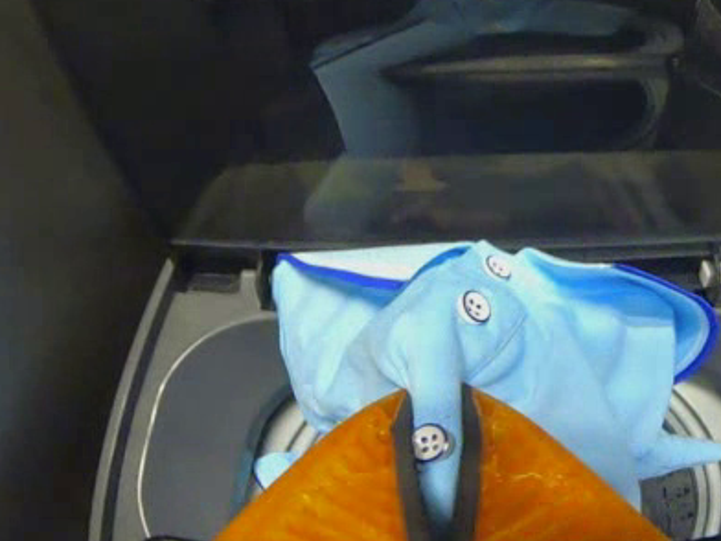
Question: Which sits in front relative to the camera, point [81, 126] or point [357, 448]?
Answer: Between point [81, 126] and point [357, 448], the one closer to the camera is point [357, 448].

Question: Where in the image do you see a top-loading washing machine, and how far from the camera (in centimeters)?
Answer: [142, 429], 29.3 centimeters

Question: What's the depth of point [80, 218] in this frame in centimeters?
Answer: Along the camera's viewing axis, point [80, 218] is 29.8 centimeters out.

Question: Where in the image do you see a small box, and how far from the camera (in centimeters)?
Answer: I'd need a view that shows the small box, and this one doesn't.

